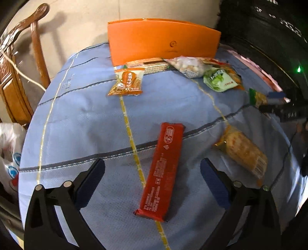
A gripper closing on the long red snack bar at (163, 171) needs an opening of about 2.6cm.
